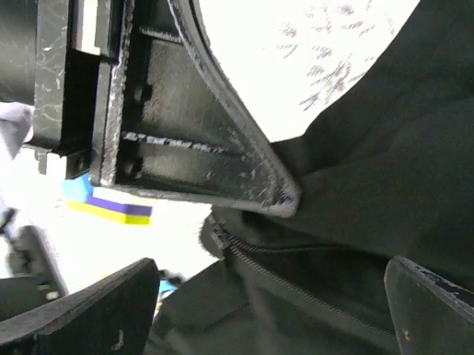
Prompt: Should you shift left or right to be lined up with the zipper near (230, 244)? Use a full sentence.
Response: Compared with the jaws, the zipper near (230, 244) is off to the left.

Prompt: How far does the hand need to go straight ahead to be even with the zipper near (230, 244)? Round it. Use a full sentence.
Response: The approach-axis offset between the TCP and the zipper near (230, 244) is 0.04 metres.

